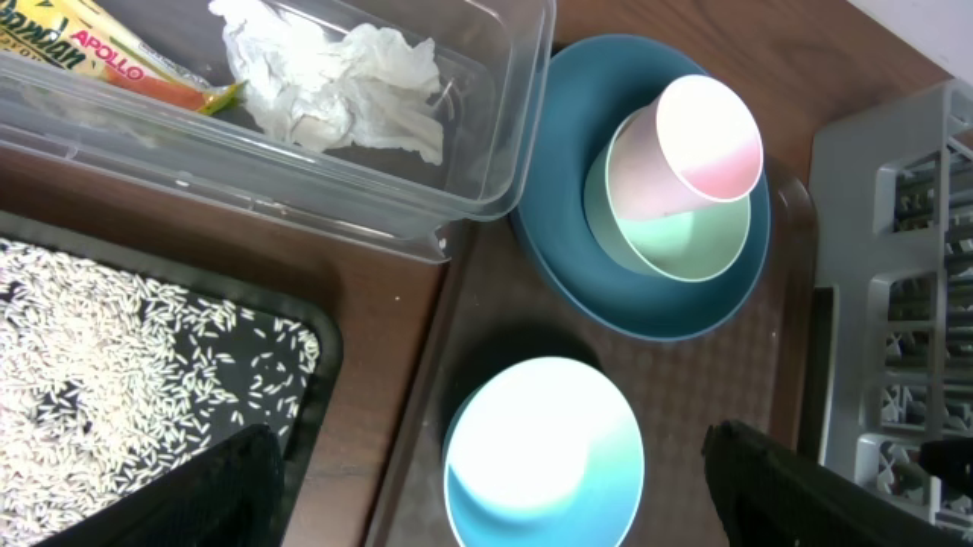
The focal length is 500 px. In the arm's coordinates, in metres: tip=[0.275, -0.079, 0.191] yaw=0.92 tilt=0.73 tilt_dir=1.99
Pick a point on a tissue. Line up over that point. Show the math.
Tissue: at (332, 93)
Spot straight below the gripper: (347, 387)
Gap right in the image ≈ -0.022 m
Gap up in the image ≈ 0.157 m
Image right, in the arm's axes = (cos(yaw), sin(yaw)) = (cos(0.92), sin(0.92)) = (0.606, 0.796)
Image up, in the arm's axes = (-sin(yaw), cos(yaw)) = (-0.796, 0.606)
Move = gap right × image right + gap up × image up = -0.022 × (0.606, 0.796) + 0.157 × (-0.796, 0.606) = (-0.138, 0.078) m
Target = tip + move = (0.275, -0.079) + (-0.138, 0.078) = (0.137, -0.001) m
Length of the move = √((-0.138)² + 0.078²) = 0.159 m
Lined up before the move (within 0.02 m)? 0.159 ≥ 0.02, so no
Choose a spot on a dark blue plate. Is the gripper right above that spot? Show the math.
Dark blue plate: at (610, 75)
Spot straight below the gripper: (347, 387)
Gap right in the image ≈ 0.160 m
Gap up in the image ≈ 0.212 m
Image right, in the arm's axes = (cos(yaw), sin(yaw)) = (cos(0.92), sin(0.92)) = (0.606, 0.796)
Image up, in the arm's axes = (-sin(yaw), cos(yaw)) = (-0.796, 0.606)
Move = gap right × image right + gap up × image up = 0.160 × (0.606, 0.796) + 0.212 × (-0.796, 0.606) = (-0.072, 0.256) m
Target = tip + move = (0.275, -0.079) + (-0.072, 0.256) = (0.203, 0.177) m
Length of the move = √((-0.072)² + 0.256²) = 0.266 m
Lined up (within 0.02 m)? 0.266 ≥ 0.02, so no
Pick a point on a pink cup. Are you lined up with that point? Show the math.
Pink cup: at (687, 154)
Spot straight below the gripper: (347, 387)
Gap right in the image ≈ 0.188 m
Gap up in the image ≈ 0.144 m
Image right, in the arm's axes = (cos(yaw), sin(yaw)) = (cos(0.92), sin(0.92)) = (0.606, 0.796)
Image up, in the arm's axes = (-sin(yaw), cos(yaw)) = (-0.796, 0.606)
Move = gap right × image right + gap up × image up = 0.188 × (0.606, 0.796) + 0.144 × (-0.796, 0.606) = (-0.001, 0.237) m
Target = tip + move = (0.275, -0.079) + (-0.001, 0.237) = (0.274, 0.158) m
Length of the move = √((-0.001)² + 0.237²) = 0.237 m
Lined up (within 0.02 m)? 0.237 ≥ 0.02, so no
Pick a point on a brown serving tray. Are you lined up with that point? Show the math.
Brown serving tray: at (710, 379)
Spot straight below the gripper: (347, 387)
Gap right in the image ≈ 0.265 m
Gap up in the image ≈ 0.003 m
Image right, in the arm's axes = (cos(yaw), sin(yaw)) = (cos(0.92), sin(0.92)) = (0.606, 0.796)
Image up, in the arm's axes = (-sin(yaw), cos(yaw)) = (-0.796, 0.606)
Move = gap right × image right + gap up × image up = 0.265 × (0.606, 0.796) + 0.003 × (-0.796, 0.606) = (0.158, 0.213) m
Target = tip + move = (0.275, -0.079) + (0.158, 0.213) = (0.433, 0.134) m
Length of the move = √(0.158² + 0.213²) = 0.265 m
Lined up (within 0.02 m)? 0.265 ≥ 0.02, so no
